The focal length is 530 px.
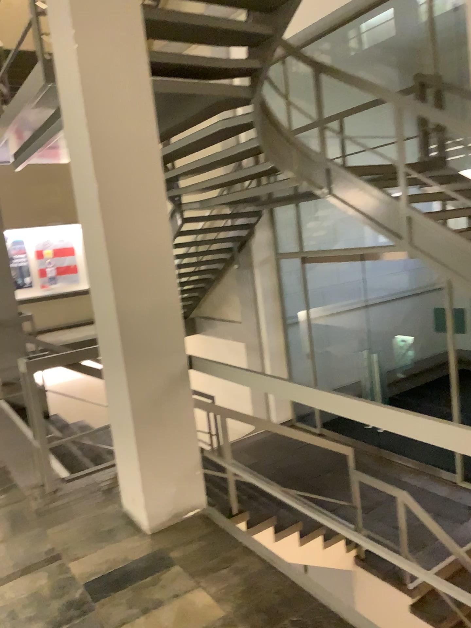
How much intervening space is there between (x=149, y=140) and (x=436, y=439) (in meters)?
2.03

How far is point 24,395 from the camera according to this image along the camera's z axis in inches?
141

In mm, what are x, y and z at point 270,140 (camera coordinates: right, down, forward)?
(322, -1522, 4793)

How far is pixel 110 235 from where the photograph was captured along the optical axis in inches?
104

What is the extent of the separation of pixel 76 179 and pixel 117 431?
1345 millimetres

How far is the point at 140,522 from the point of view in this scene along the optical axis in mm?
2854

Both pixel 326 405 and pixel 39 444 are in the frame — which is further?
pixel 39 444

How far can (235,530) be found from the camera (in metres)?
2.76

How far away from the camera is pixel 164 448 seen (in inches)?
114

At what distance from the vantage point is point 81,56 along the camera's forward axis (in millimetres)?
2521

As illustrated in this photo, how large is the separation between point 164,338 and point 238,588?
1256mm

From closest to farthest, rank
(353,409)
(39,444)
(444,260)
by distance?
1. (353,409)
2. (39,444)
3. (444,260)

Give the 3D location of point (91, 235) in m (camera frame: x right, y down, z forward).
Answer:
(-0.72, -0.36, 2.63)

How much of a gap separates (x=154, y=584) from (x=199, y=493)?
0.70 metres

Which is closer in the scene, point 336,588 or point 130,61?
point 336,588

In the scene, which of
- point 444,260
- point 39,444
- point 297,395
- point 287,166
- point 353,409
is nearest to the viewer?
point 353,409

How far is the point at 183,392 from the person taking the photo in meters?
2.96

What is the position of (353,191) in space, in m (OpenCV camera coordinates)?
(1.01, -0.98, 4.47)

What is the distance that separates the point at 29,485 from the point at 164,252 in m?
2.00

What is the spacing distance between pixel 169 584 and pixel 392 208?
3.12 m

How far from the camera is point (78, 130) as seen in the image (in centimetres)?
260

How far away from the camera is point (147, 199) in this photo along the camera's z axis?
2754mm

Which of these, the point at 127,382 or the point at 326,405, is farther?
the point at 127,382
